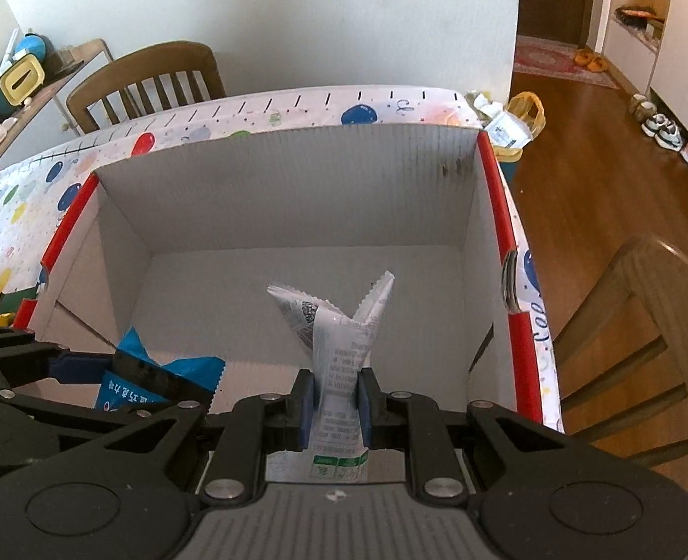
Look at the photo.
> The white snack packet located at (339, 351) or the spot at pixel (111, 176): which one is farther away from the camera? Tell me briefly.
Farther: the spot at pixel (111, 176)
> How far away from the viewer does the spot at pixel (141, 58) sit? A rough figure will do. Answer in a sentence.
The spot at pixel (141, 58) sits about 25 inches away.
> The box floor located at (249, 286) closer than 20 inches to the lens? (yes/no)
Yes
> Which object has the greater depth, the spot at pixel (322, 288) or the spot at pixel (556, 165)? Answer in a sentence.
The spot at pixel (556, 165) lies farther out.
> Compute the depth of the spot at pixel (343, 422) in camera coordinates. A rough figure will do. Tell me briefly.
Approximately 5 inches.
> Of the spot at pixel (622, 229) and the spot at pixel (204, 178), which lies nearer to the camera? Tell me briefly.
The spot at pixel (204, 178), I think.
